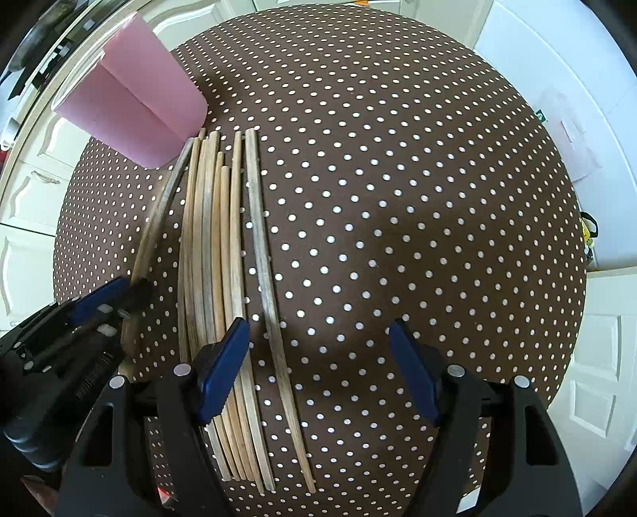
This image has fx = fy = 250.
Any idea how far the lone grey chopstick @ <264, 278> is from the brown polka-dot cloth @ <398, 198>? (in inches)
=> 3.0
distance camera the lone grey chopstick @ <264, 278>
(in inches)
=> 4.6
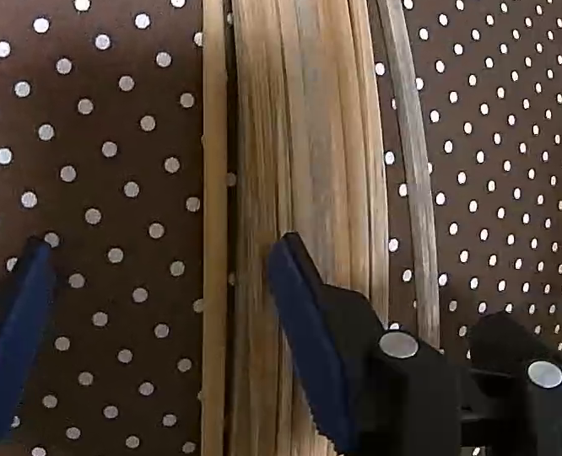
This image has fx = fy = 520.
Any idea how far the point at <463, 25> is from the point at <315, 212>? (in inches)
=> 3.3
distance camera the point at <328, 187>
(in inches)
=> 5.2
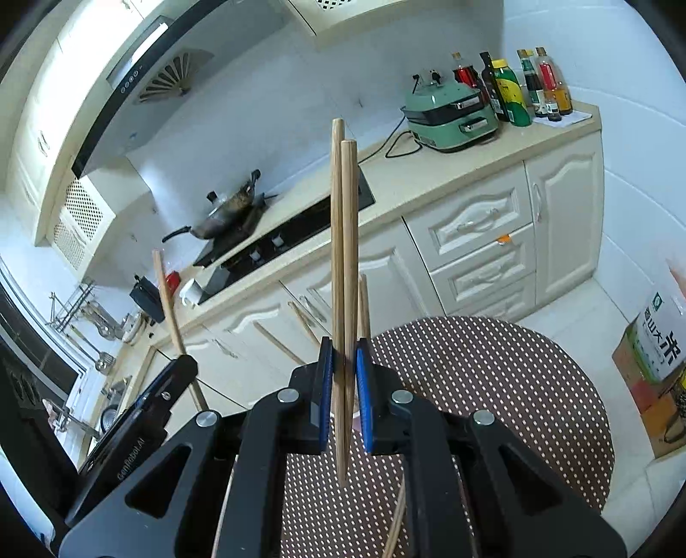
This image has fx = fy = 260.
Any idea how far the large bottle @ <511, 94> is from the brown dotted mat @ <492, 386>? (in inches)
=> 32.7
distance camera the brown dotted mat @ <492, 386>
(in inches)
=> 12.3
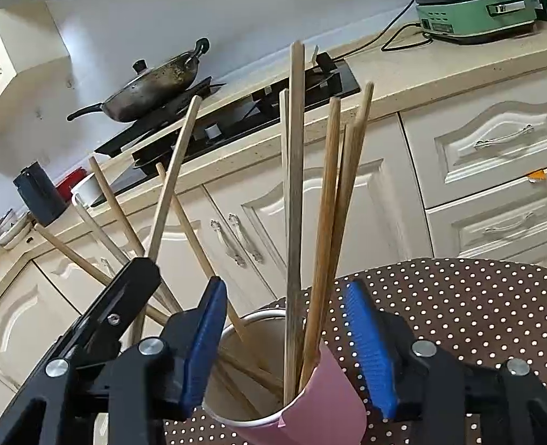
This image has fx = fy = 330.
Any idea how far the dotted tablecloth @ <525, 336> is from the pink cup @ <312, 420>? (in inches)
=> 7.2
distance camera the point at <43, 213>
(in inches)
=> 39.5
